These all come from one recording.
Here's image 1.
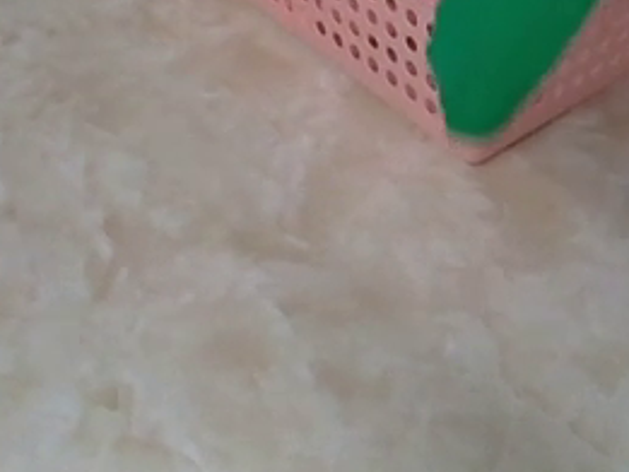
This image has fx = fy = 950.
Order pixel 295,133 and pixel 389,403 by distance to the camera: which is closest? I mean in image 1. Pixel 389,403
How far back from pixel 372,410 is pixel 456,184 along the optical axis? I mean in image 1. ~85 mm
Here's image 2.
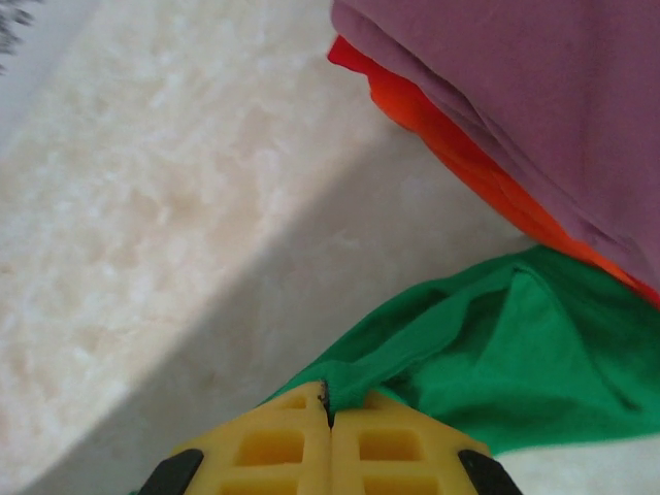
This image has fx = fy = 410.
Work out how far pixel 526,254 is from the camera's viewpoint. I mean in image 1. ~426 mm
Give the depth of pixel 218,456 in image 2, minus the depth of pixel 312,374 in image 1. -323 mm
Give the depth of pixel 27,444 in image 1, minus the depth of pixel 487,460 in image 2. 308 mm
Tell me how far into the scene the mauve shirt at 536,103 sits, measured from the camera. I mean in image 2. ~127 mm
